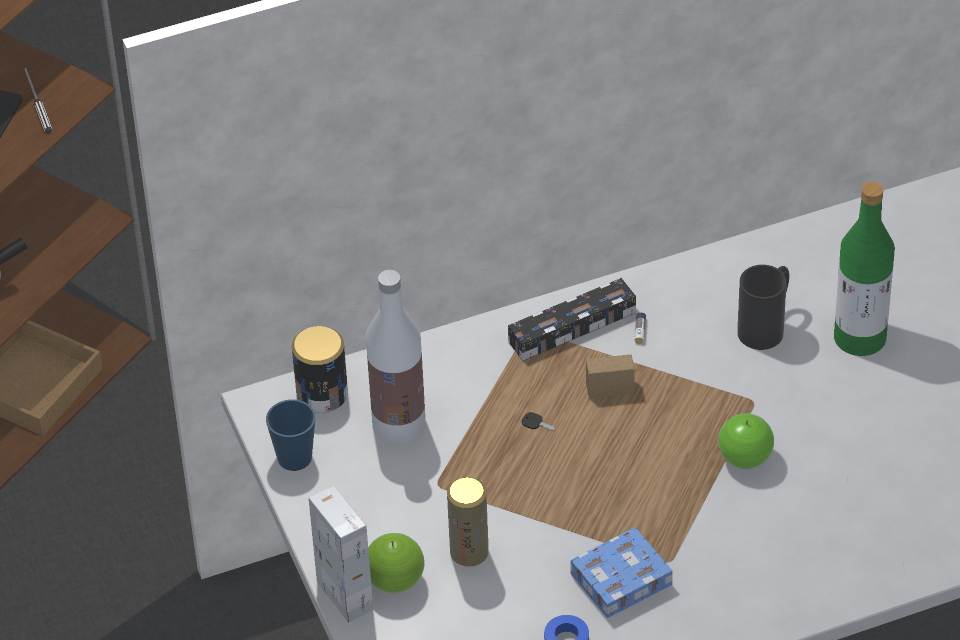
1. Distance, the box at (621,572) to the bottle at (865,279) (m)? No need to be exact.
0.6 meters
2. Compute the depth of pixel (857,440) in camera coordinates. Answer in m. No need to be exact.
4.7 meters
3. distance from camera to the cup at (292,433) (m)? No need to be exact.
4.7 meters
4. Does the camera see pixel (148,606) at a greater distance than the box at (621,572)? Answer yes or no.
yes
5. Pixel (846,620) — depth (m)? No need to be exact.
4.5 meters
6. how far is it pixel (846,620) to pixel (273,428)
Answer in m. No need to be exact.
0.8 meters
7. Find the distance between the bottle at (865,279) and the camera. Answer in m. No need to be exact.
4.7 meters
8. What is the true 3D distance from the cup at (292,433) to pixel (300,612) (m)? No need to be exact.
0.8 meters
